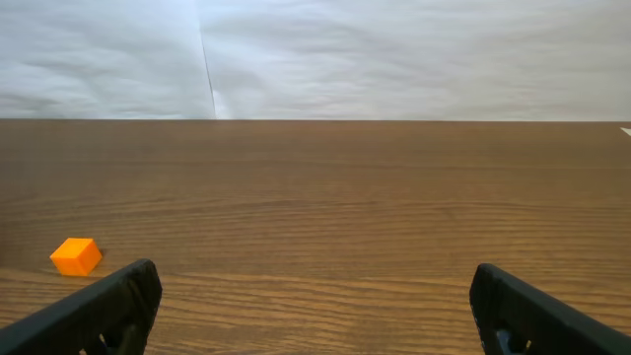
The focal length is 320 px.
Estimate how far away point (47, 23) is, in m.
0.564
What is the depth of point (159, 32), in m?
0.562
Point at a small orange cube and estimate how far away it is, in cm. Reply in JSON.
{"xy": [75, 257], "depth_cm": 30.6}
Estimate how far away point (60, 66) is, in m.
0.606
